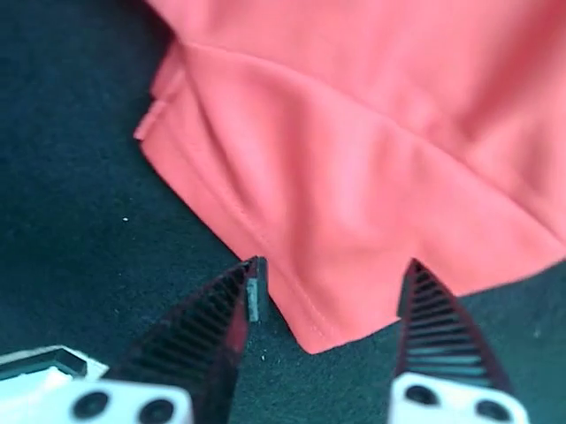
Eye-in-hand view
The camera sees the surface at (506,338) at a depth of 185 millimeters.
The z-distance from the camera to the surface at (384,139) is 151 millimeters.
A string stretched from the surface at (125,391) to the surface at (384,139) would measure 118 millimeters.
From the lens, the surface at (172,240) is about 161 millimeters away.
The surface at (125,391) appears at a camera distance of 76 millimeters.
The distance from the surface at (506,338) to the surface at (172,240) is 156 millimeters.
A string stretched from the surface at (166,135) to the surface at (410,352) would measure 107 millimeters.
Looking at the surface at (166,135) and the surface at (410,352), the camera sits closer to the surface at (410,352).
